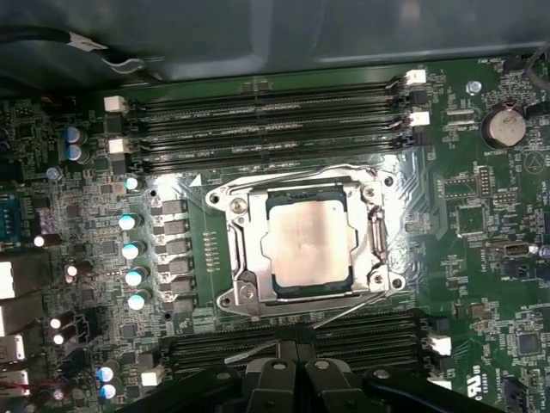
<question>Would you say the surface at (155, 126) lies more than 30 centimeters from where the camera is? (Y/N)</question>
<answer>N</answer>
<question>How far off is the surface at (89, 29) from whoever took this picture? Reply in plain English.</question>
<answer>In camera coordinates, the surface at (89, 29) has a depth of 13.1 centimeters.</answer>
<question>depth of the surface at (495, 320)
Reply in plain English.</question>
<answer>The surface at (495, 320) appears at a camera distance of 19.4 centimeters.</answer>
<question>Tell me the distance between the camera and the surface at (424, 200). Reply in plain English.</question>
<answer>The surface at (424, 200) is at a depth of 18.9 centimeters.</answer>
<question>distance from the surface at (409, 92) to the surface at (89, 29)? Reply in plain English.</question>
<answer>The 3D distance between the surface at (409, 92) and the surface at (89, 29) comes to 14.7 centimeters.</answer>
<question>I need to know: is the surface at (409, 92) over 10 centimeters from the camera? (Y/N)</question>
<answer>Y</answer>
